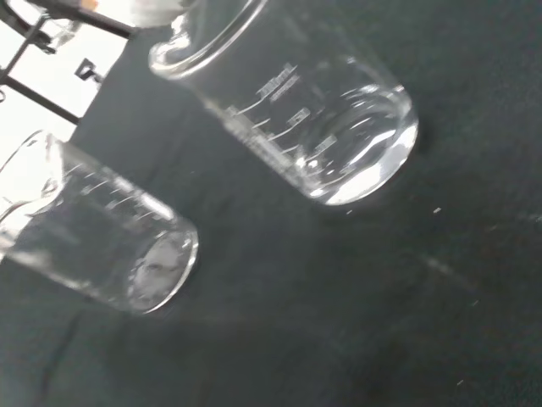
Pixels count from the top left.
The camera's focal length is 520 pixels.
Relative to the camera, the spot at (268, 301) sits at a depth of 9.2 in.
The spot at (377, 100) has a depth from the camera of 8.3 in.
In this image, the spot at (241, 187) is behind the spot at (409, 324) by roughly 4.7 in.
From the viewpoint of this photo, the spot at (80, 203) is 9.8 in away.
